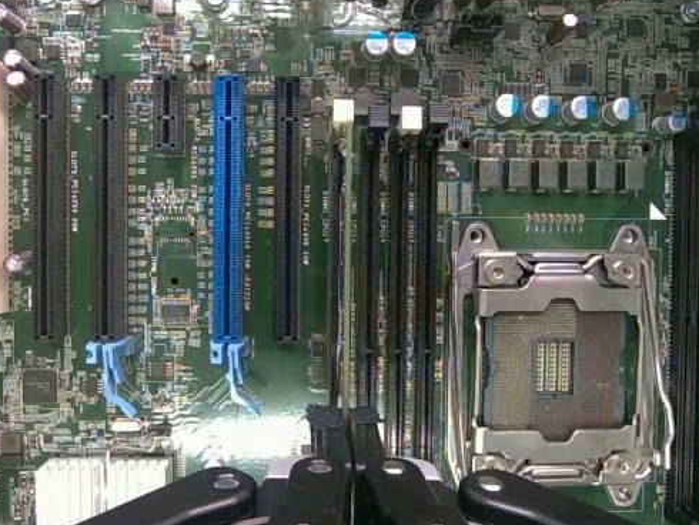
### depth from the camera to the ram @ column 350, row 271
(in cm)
19.4 cm

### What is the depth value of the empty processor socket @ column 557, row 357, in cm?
20.5 cm

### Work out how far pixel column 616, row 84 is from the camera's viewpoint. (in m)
0.206 m

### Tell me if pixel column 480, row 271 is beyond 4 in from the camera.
yep

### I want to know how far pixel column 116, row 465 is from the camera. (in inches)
7.5 in

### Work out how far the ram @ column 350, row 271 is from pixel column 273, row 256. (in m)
0.028 m

